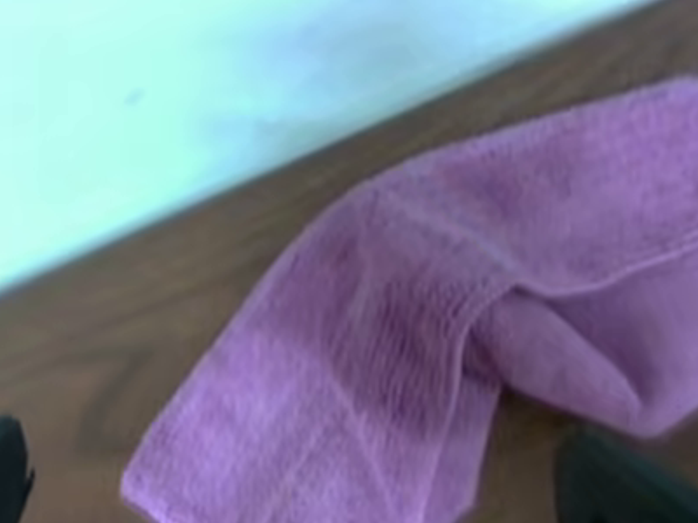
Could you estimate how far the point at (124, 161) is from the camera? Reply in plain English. The distance from the camera to the point at (124, 161) is 0.260 m.
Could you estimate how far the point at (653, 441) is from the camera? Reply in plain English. The distance from the camera to the point at (653, 441) is 0.207 m.
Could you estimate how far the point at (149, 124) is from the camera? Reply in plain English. The distance from the camera to the point at (149, 124) is 0.252 m.
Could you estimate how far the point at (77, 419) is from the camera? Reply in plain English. The distance from the camera to the point at (77, 419) is 0.240 m.
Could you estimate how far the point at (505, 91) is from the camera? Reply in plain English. The distance from the camera to the point at (505, 91) is 0.281 m.
